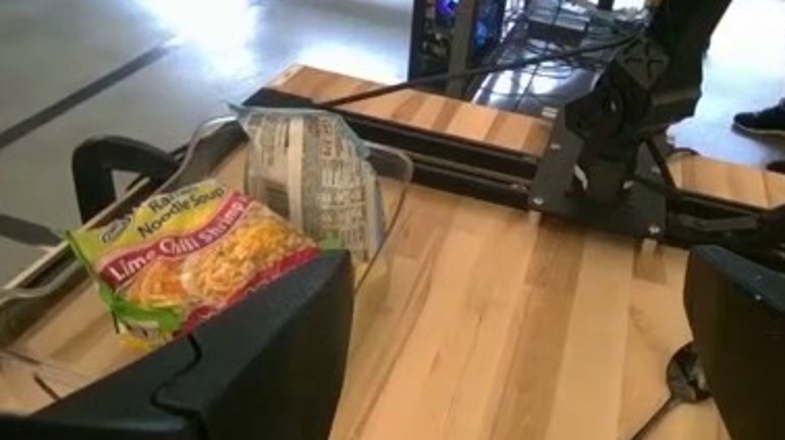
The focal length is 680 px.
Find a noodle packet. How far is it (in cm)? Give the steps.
Pixel: (200, 248)
Edges: (102, 296), (263, 205)
Apparent span = sqrt((263 - 102)^2 + (296 - 205)^2) = 185 px
Real span: about 11.4 cm
Distance from the camera = focal length * real span / apparent span = 680 * 11.4 / 185 = 41.9 cm
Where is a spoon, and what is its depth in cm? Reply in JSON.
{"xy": [684, 374], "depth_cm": 48.4}
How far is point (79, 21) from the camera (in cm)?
297.2
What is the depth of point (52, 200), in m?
1.92
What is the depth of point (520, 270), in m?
0.57
